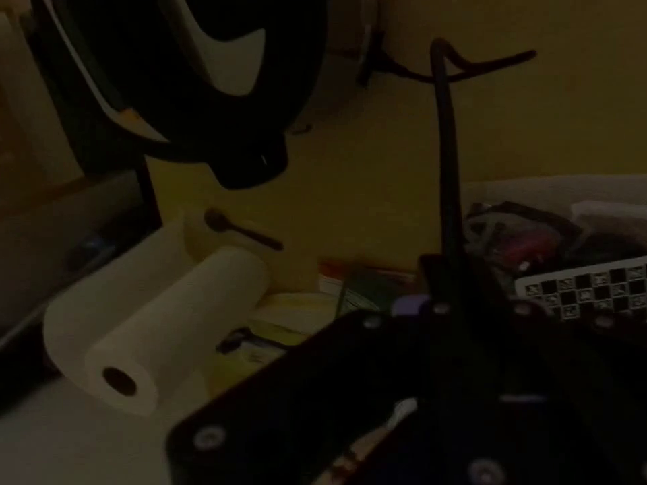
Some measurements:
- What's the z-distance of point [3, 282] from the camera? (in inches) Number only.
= 47
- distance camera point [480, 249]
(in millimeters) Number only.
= 618
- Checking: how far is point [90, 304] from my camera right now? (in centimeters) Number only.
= 69
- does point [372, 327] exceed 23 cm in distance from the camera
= no
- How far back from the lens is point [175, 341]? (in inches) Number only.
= 25
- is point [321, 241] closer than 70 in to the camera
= yes
